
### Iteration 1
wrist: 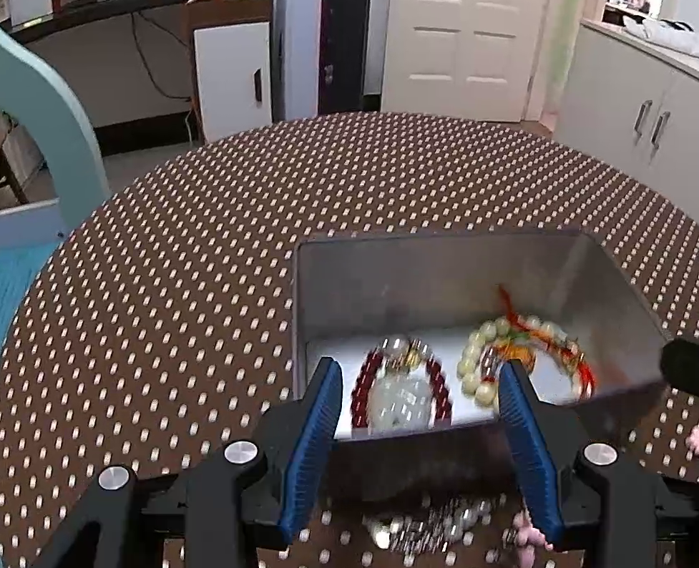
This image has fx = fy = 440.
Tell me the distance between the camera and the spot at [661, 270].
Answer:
272 mm
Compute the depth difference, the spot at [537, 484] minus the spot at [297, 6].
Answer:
-1298 mm
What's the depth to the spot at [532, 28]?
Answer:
1865 mm

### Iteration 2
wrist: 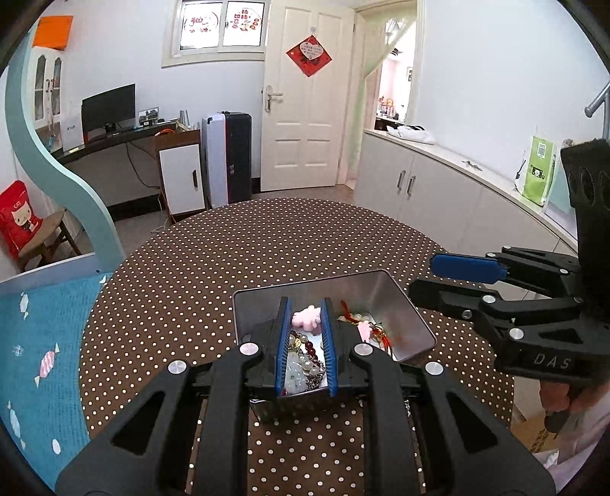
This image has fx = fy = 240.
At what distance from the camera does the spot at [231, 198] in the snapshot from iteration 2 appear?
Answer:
1729 mm
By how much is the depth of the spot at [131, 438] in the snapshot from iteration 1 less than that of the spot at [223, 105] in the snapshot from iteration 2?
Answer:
1461 mm
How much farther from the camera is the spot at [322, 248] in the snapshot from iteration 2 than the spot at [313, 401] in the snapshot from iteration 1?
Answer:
254 mm
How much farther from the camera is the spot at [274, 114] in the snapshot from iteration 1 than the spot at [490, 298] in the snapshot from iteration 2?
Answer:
1515 mm
